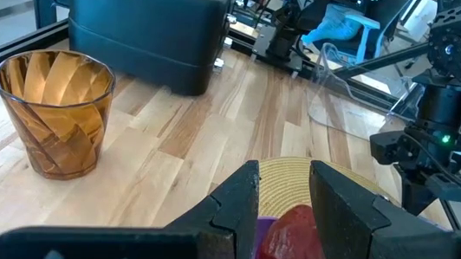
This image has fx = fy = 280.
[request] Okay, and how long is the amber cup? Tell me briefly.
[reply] From one end to the other, the amber cup is roughly 13.3 cm.
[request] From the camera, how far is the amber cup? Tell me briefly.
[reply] In camera coordinates, the amber cup has a depth of 29.2 cm.
